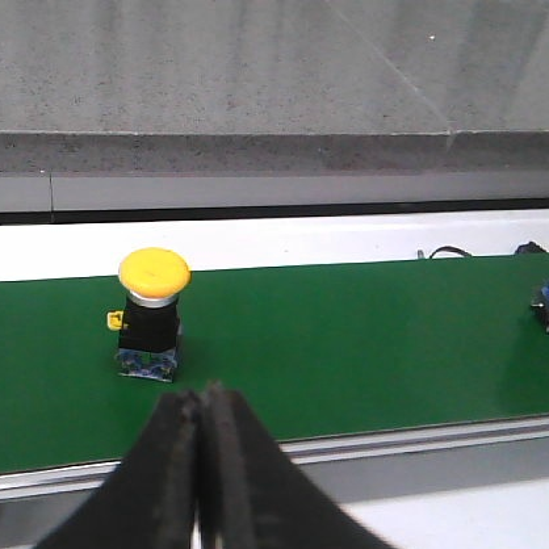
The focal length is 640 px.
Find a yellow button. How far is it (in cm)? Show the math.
Pixel: (151, 272)
Opposite edges: (118, 273), (189, 273)
Apparent size = 189 - 118 = 71 px
Actual size ~ 3.8 cm
Distance = focal length * actual size / apparent size = 640 * 3.8 / 71 = 34.3 cm
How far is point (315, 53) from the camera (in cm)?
73.1
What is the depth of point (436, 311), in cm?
44.5
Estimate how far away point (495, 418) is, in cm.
37.6
